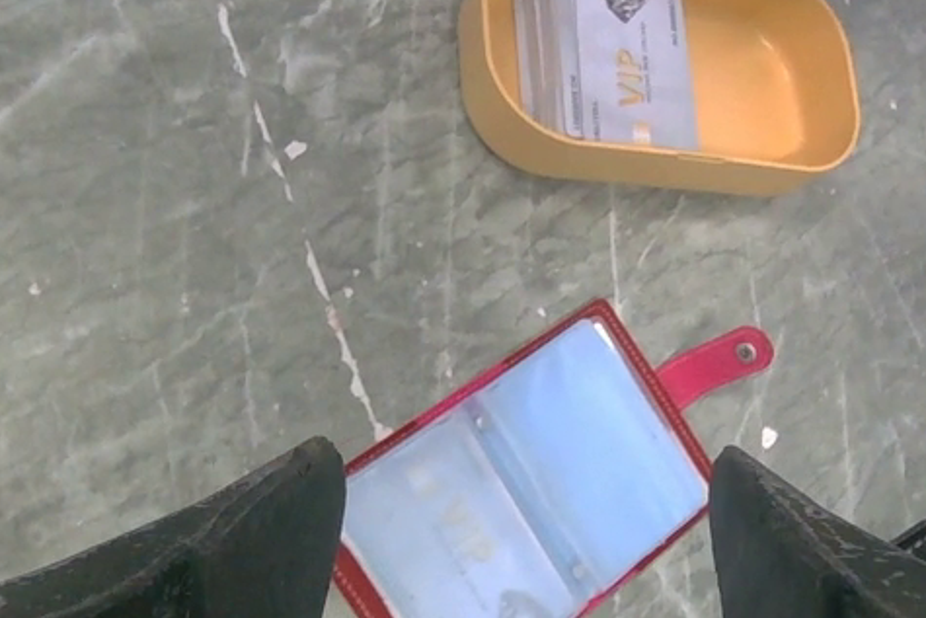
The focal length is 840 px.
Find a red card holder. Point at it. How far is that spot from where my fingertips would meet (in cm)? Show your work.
Where the fingertips would meet: pixel (524, 457), depth ~ 14.9 cm
Red card holder: pixel (730, 357), depth ~ 38.6 cm
Ahead = object depth - fingertip depth = 38.6 - 14.9 = 23.7 cm
Right of the fingertips ~ 8.4 cm
Down from the fingertips ~ -1.8 cm
Total distance = sqrt(ahead**2 + right**2 + down**2) = sqrt(23.7**2 + 8.4**2 + (-1.8)**2) = 25.2 cm
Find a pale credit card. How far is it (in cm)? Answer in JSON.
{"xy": [632, 30], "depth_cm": 36.9}
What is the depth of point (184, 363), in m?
0.30
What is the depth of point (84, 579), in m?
0.08
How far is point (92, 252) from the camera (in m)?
0.29
